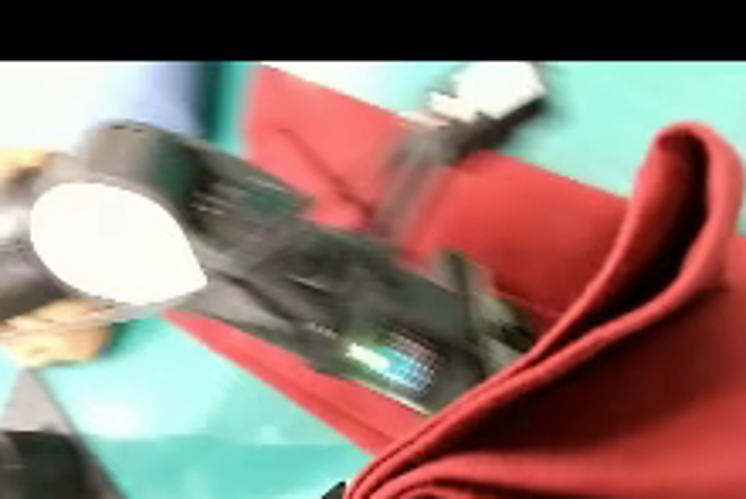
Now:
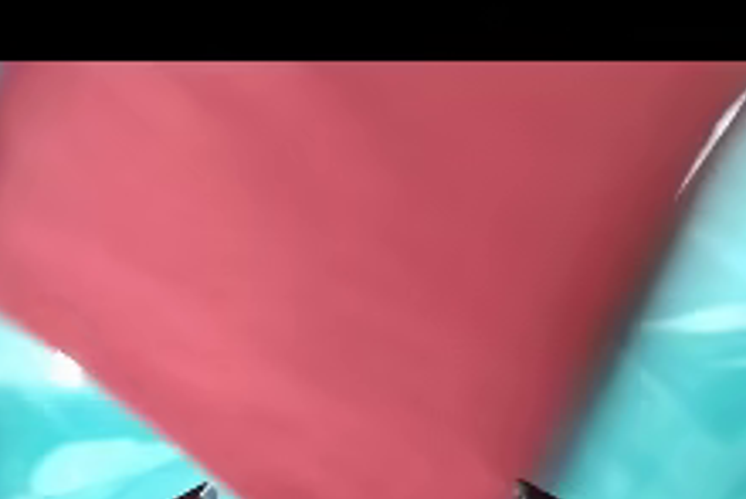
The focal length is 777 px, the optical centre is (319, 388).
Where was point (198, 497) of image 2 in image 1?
on the gripper
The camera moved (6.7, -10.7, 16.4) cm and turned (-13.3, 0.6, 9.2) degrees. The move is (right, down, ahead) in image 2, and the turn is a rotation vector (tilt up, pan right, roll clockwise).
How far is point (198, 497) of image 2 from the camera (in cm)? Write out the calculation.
In image 1: it moves with the camera, so can't triangulate
Depth ≈ 15.9 cm
